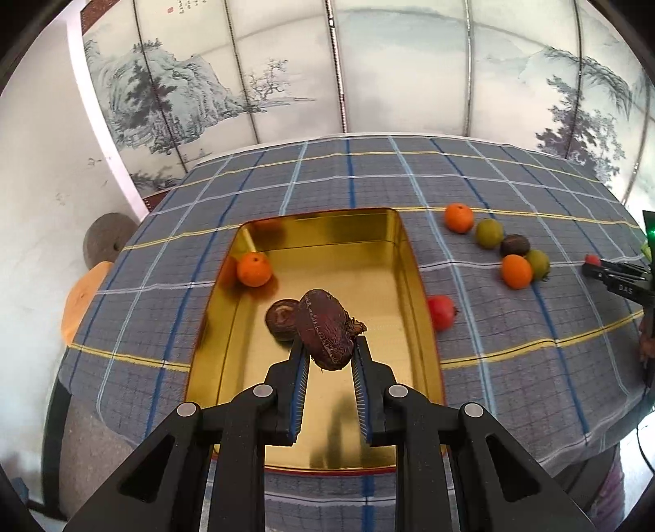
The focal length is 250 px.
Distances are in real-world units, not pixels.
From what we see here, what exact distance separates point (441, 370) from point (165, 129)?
1.54 meters

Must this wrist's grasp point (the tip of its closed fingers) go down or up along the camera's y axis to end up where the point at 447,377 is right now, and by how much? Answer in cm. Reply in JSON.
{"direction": "down", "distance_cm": 4.6}

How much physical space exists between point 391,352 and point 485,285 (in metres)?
0.13

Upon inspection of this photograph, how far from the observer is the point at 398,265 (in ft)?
0.82

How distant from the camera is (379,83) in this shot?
686mm

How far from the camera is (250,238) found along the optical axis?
27.4 cm

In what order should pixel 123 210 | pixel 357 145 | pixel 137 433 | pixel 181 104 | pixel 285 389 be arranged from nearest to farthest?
pixel 285 389
pixel 137 433
pixel 357 145
pixel 181 104
pixel 123 210

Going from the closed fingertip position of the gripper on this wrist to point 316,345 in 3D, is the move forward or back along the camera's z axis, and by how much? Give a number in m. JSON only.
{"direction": "back", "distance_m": 0.033}

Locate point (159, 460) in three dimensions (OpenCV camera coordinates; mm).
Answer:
(-46, 50, 43)

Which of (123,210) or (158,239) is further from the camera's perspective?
(123,210)

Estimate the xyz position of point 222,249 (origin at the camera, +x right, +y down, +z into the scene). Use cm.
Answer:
(-14.3, -3.8, 32.0)

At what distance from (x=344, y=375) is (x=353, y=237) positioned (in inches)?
6.08

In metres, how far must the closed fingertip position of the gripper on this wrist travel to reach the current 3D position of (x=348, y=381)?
0.08

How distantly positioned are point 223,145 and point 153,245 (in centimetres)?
98.7

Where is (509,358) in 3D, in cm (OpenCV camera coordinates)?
(16.3, 7.2, 17.4)

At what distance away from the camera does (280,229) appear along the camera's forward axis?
0.892 feet

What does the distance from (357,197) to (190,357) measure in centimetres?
30.4

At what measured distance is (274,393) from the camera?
0.239 ft

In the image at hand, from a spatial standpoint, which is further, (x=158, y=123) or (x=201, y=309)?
(x=158, y=123)

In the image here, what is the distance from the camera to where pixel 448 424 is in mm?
61

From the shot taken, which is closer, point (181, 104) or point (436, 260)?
point (436, 260)

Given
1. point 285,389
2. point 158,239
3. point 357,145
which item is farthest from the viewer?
point 357,145

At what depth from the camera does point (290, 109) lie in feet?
2.87

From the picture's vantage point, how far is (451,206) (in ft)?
0.91

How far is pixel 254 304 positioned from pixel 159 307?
136mm

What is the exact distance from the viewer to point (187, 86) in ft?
2.67

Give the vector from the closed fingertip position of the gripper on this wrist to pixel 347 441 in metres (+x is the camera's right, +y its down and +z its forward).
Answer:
(0.014, 0.087, 0.027)
